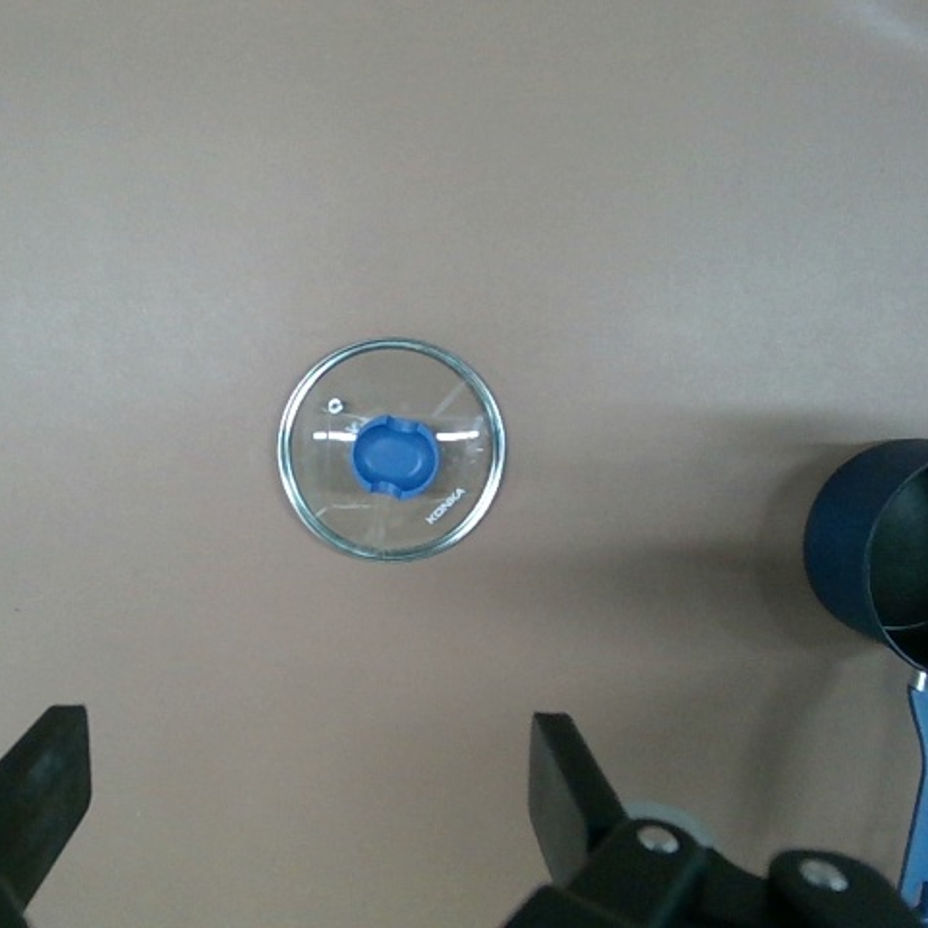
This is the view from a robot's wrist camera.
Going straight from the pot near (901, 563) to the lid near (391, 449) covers 41.2 cm.
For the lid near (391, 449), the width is 17.3 cm.
